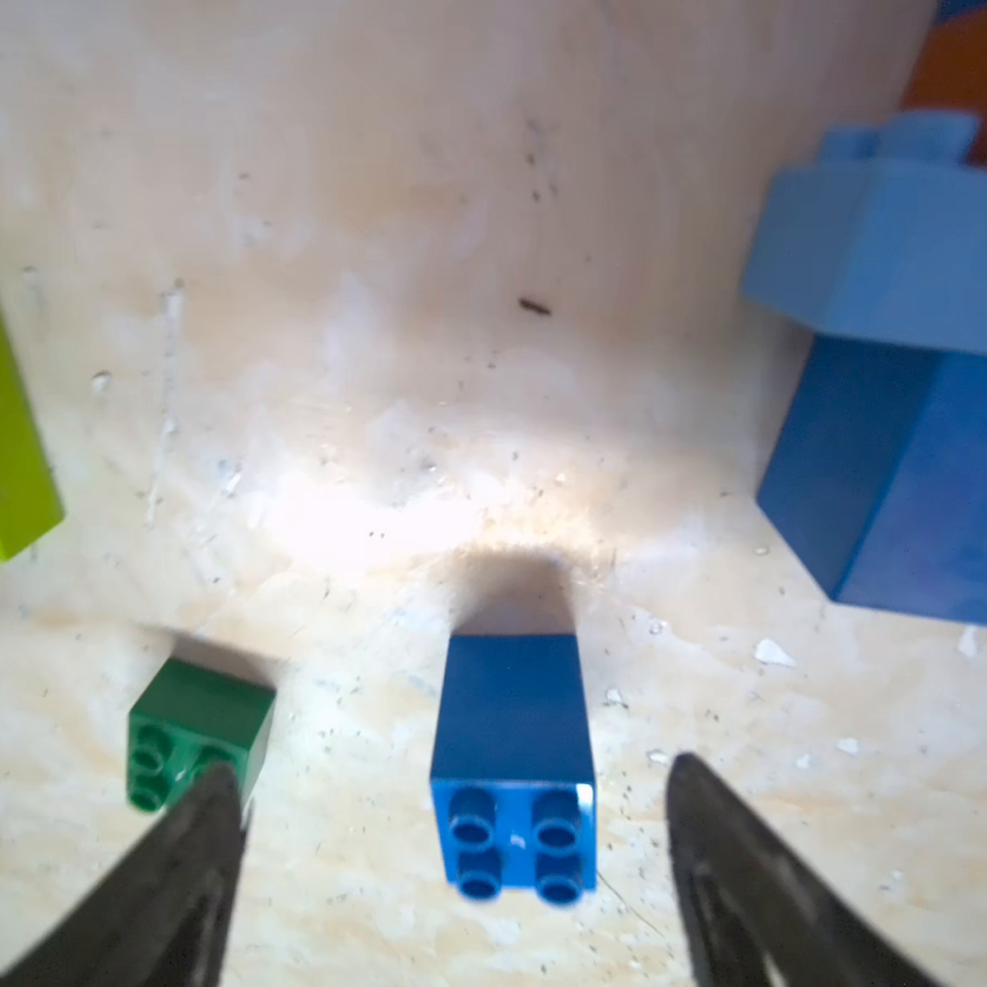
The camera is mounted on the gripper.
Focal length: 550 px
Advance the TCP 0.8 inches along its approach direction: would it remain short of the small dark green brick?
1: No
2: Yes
2
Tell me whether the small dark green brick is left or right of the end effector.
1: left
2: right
1
